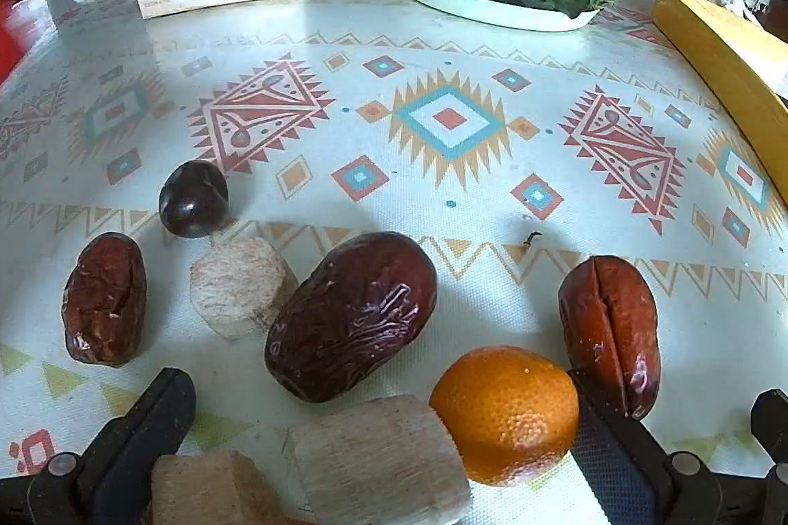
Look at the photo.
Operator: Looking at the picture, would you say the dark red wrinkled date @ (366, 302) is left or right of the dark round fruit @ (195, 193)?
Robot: Right.
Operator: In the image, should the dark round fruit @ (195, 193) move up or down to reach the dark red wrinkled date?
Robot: Down.
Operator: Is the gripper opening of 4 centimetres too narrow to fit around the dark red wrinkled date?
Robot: No.
